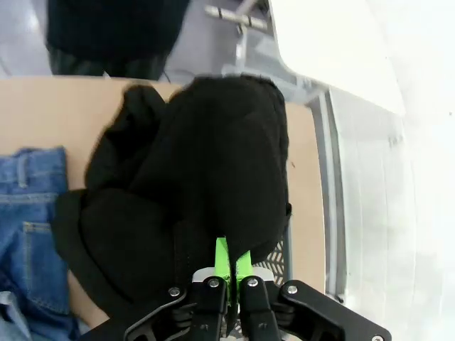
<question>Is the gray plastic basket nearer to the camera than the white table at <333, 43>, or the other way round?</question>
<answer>the gray plastic basket</answer>
